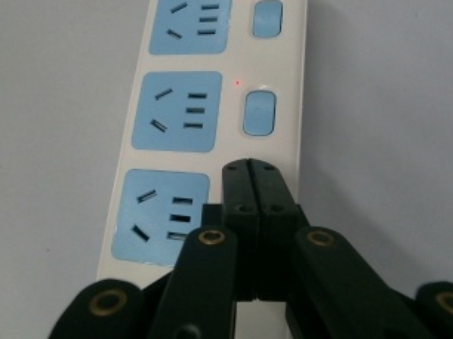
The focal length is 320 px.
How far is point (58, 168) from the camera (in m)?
0.168
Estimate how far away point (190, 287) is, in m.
0.056
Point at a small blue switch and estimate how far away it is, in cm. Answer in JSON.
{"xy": [259, 120], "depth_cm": 11.9}
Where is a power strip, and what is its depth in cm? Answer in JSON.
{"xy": [215, 105], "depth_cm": 12.4}
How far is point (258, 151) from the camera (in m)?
0.116
